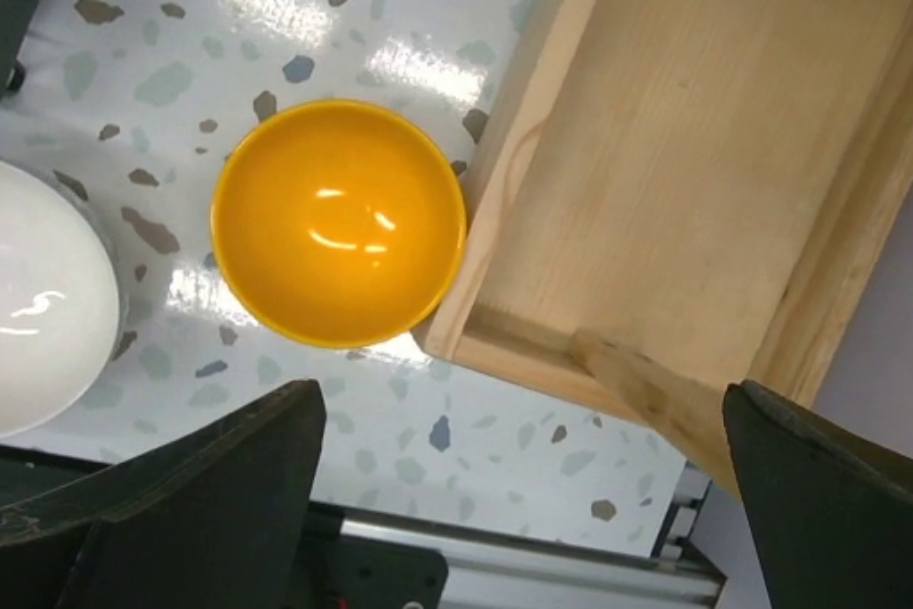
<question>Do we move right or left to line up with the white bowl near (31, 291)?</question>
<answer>left</answer>
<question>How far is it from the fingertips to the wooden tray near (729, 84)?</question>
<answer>32.3 cm</answer>
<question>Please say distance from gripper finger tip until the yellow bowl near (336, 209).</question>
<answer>22.4 cm</answer>
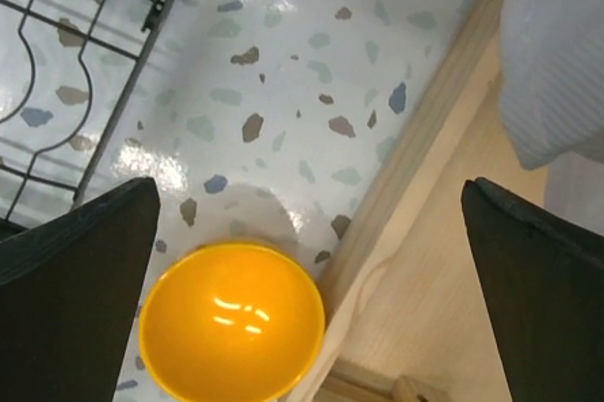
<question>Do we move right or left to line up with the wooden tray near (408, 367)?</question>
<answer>right</answer>
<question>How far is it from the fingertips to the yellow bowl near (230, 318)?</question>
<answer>23.8 cm</answer>
